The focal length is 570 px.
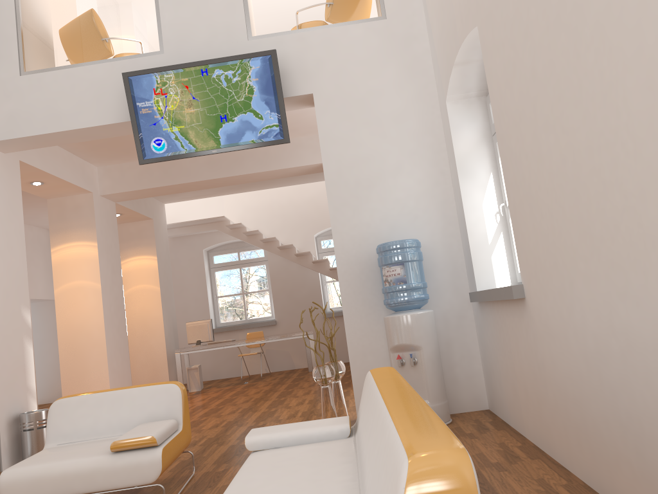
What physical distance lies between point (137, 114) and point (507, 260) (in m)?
3.47

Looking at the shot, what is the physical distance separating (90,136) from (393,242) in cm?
317

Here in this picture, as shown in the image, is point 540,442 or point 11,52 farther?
point 11,52

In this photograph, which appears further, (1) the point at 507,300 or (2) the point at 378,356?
(2) the point at 378,356

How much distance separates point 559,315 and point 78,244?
255 inches

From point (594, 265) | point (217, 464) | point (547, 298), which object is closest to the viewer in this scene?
point (594, 265)

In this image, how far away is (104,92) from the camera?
5.34m

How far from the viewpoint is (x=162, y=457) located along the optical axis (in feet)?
10.7

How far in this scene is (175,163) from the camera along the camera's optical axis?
778cm

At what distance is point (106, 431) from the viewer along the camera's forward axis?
150 inches

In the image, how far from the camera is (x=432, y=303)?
195 inches

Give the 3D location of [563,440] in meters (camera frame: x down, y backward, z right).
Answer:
(1.02, -3.01, 1.24)

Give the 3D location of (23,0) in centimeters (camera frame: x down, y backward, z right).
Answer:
(-238, -552, -296)

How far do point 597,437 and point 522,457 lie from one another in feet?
2.88

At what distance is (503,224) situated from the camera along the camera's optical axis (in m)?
4.70

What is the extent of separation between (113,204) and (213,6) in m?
3.85

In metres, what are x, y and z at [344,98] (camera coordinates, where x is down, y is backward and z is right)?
(-1.35, -5.21, 0.14)

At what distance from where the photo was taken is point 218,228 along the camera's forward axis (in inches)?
433

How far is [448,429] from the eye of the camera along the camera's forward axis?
4.60 ft

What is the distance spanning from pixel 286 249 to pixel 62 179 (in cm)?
480

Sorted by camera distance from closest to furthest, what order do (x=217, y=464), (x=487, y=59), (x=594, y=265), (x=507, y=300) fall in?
(x=594, y=265), (x=487, y=59), (x=507, y=300), (x=217, y=464)

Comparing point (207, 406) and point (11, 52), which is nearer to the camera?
point (11, 52)

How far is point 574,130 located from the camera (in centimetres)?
233
